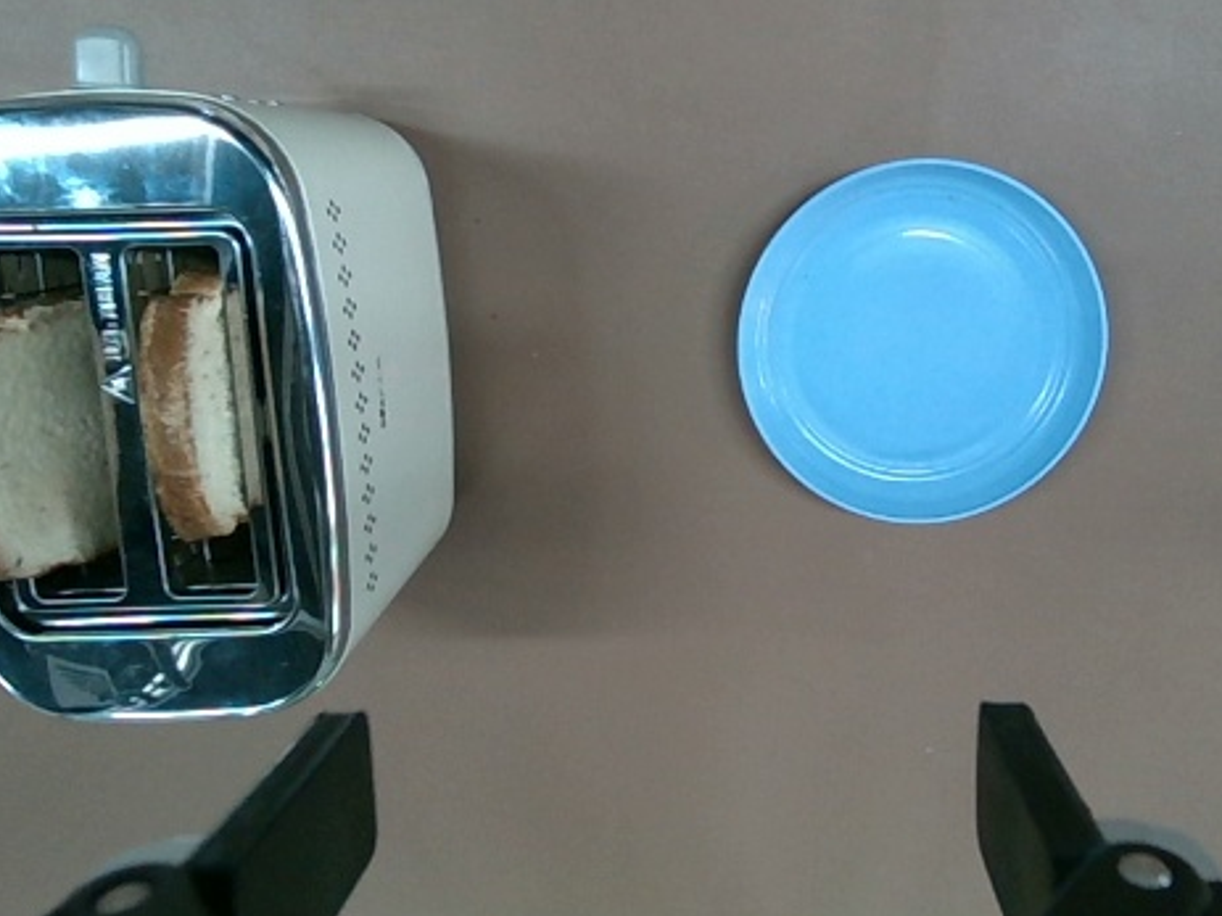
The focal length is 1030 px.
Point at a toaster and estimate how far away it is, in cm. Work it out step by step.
Location: (96, 188)
Endpoints: (150, 91), (223, 712)
Apparent size = √((223 - 150)² + (712 - 91)²) = 625 px
Physical size ≈ 24.5 cm
Depth = focal length × physical size / apparent size = 1030 × 24.5 / 625 = 40.4 cm
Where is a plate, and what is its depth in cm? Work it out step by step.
Location: (925, 318)
Endpoints: (740, 340), (1107, 340)
Apparent size = 1107 - 740 = 367 px
Physical size ≈ 19.7 cm
Depth = focal length × physical size / apparent size = 1030 × 19.7 / 367 = 55.3 cm
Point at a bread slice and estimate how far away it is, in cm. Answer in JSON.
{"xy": [9, 463], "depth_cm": 36.8}
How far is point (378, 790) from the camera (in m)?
0.61
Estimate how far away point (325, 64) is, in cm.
53.9
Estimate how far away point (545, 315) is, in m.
0.56
